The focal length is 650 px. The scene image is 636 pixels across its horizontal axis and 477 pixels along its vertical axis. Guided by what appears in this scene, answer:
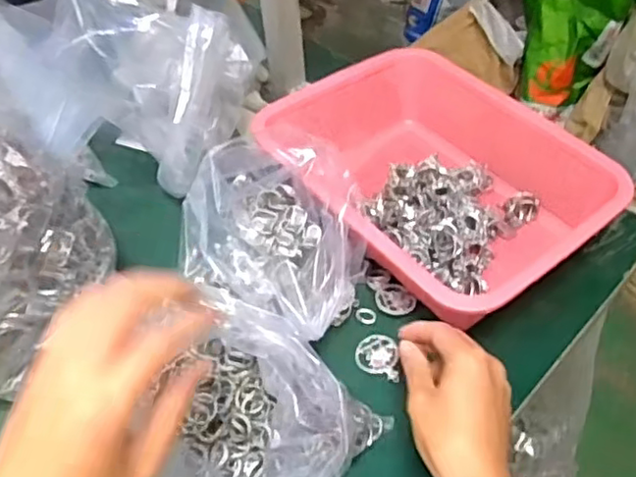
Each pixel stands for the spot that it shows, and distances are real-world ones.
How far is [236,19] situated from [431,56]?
249 millimetres

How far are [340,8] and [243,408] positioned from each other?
2135mm

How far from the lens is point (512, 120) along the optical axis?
24.25 inches

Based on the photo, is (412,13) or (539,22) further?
(412,13)

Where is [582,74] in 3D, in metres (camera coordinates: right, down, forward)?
(0.614, -0.382, 1.417)

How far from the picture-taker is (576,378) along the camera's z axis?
100.7cm

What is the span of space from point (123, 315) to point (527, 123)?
43.8 cm

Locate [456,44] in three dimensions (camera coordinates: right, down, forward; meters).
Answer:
(0.335, -0.468, 1.505)

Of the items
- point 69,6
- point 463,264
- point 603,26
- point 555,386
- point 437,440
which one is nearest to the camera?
point 437,440

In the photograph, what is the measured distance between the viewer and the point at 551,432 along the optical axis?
103.5 centimetres

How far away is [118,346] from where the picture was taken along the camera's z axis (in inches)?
11.97

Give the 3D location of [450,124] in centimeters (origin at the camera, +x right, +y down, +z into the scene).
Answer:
(14.2, -12.3, 67.4)

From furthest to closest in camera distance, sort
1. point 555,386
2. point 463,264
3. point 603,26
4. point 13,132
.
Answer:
point 603,26 → point 555,386 → point 463,264 → point 13,132

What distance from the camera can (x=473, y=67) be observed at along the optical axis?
4.994 feet

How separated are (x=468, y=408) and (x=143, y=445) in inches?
7.13

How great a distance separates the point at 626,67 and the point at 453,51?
43.2 centimetres

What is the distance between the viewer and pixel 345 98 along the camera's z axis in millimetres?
669

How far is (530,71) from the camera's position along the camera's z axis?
1.450 metres

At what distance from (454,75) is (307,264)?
0.274 meters

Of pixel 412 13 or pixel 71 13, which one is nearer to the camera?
pixel 71 13

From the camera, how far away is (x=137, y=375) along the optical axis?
29.8cm

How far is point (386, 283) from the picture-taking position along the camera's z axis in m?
0.563

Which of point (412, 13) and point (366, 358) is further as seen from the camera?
point (412, 13)
